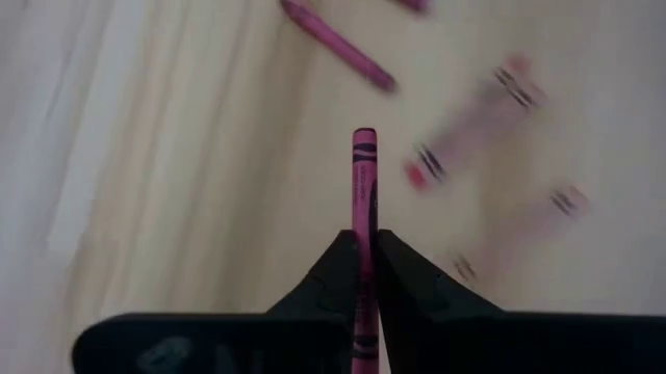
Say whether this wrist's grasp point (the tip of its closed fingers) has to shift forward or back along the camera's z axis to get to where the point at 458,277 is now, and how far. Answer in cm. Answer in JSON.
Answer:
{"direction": "forward", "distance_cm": 6.7}

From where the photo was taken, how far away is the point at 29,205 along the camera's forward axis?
210mm

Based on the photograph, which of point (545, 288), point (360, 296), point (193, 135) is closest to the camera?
point (360, 296)

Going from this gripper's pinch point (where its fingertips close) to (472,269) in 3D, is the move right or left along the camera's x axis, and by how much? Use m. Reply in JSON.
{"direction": "right", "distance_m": 0.062}

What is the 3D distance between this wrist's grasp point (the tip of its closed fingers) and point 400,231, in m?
0.077

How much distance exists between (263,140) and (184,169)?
5.1 centimetres

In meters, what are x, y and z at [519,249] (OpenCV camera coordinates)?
(0.096, 0.031, 0.175)

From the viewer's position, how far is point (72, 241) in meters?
0.204

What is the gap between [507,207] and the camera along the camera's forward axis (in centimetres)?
17.8

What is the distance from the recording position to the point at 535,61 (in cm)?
18.6

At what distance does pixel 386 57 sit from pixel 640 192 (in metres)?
0.151

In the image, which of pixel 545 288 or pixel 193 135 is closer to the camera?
pixel 545 288

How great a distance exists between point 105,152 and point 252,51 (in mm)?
111

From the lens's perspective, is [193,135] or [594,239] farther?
[193,135]

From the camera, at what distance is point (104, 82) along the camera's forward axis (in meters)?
0.216

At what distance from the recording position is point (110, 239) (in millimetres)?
201

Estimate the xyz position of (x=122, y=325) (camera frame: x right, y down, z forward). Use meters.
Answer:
(-0.022, 0.014, 0.034)

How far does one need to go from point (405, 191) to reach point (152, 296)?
0.157 metres

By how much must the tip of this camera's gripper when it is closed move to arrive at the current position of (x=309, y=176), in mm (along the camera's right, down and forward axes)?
(-25, -27, 83)

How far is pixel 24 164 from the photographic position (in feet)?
0.704

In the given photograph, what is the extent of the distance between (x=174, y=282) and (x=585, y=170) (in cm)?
23.4

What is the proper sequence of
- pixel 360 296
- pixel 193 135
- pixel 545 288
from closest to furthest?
pixel 360 296 < pixel 545 288 < pixel 193 135

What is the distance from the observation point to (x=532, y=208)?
0.579ft

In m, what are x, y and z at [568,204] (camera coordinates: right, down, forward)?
(0.122, 0.007, 0.175)

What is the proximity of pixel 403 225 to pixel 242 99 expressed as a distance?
0.121 meters

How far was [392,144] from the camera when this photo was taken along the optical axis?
0.189m

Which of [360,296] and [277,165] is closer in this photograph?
[360,296]
